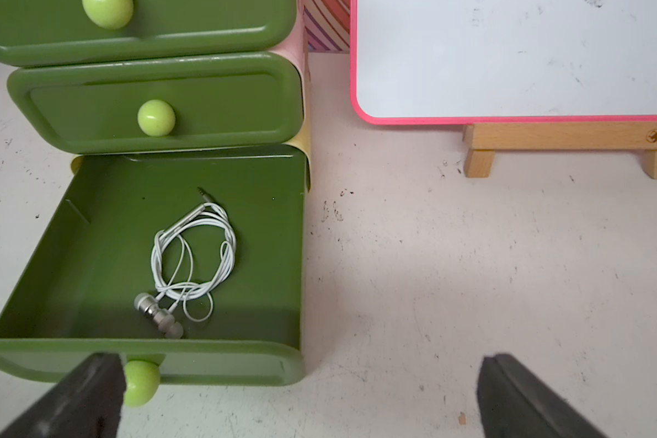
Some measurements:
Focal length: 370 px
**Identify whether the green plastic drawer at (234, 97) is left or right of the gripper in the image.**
left

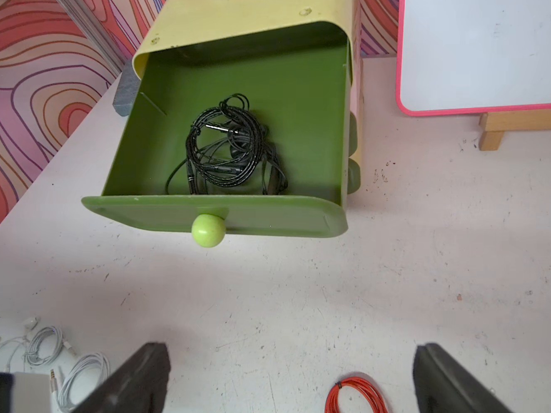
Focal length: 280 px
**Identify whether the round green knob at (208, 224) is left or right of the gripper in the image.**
left

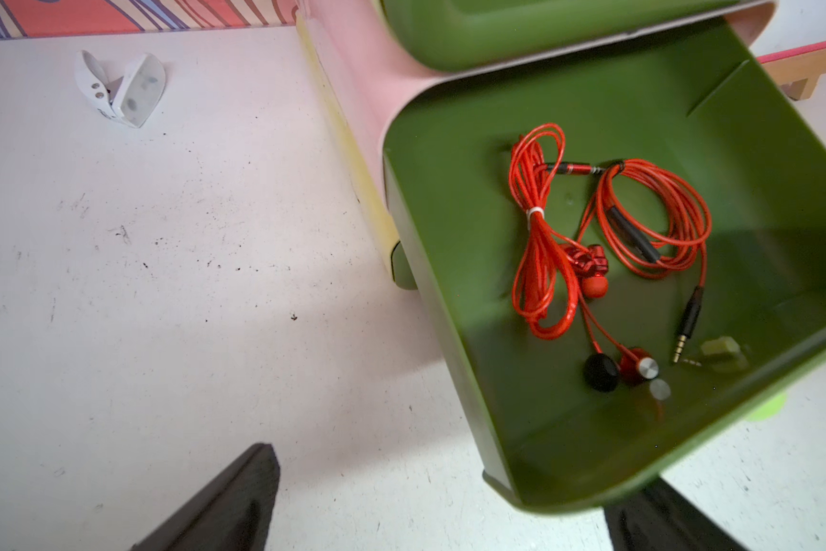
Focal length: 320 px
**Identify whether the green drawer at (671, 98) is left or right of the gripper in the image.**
right

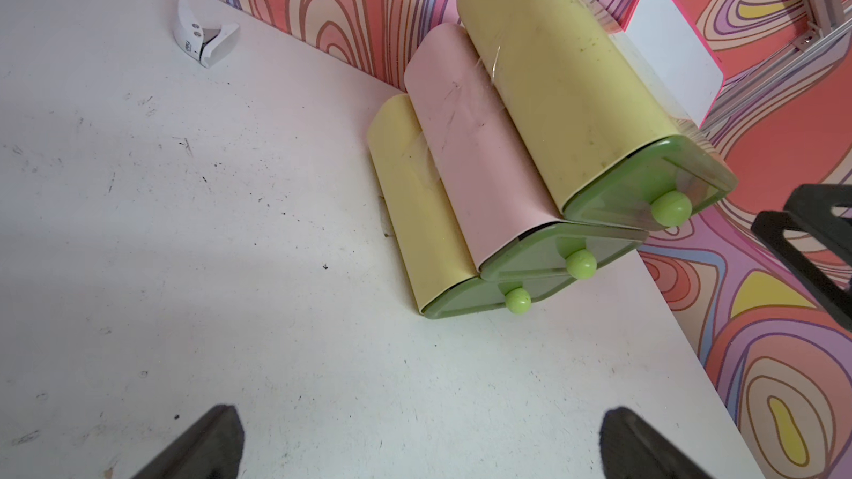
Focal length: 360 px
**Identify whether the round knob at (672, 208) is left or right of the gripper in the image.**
right

